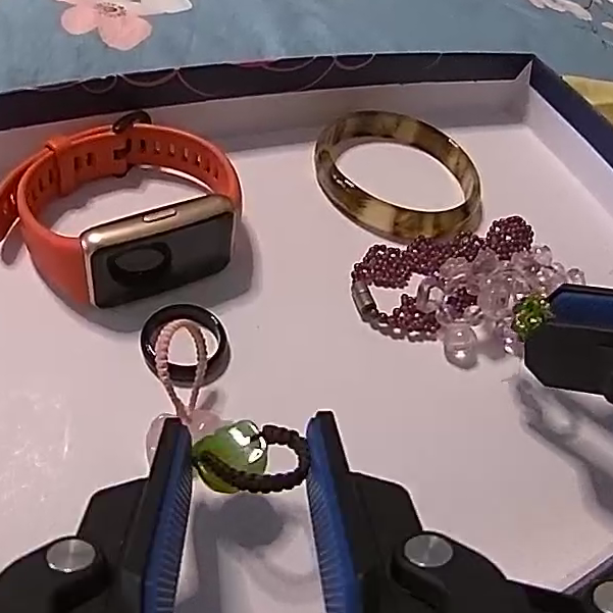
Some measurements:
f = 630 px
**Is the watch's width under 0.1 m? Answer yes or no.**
Yes.

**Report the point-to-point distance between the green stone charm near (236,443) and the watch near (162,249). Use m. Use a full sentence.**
The segment joining the green stone charm near (236,443) and the watch near (162,249) has a length of 0.060 m.

